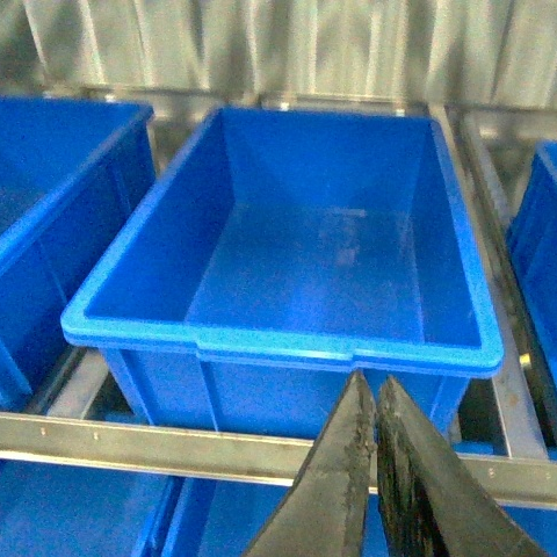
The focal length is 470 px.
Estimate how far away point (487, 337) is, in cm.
36.0
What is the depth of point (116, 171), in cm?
63.6
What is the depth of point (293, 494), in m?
0.065
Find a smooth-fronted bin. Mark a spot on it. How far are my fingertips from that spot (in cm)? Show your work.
Where the fingertips would meet: pixel (371, 382), depth ~ 10.2 cm
Smooth-fronted bin: pixel (334, 221), depth ~ 80.1 cm
Forward = object depth - fingertip depth = 80.1 - 10.2 = 69.9 cm
Right of the fingertips ~ -0.1 cm
Down from the fingertips ~ -13.2 cm
Distance = sqrt(forward**2 + right**2 + down**2) = sqrt(69.9**2 + (-0.1)**2 + (-13.2)**2) = 71.1 cm
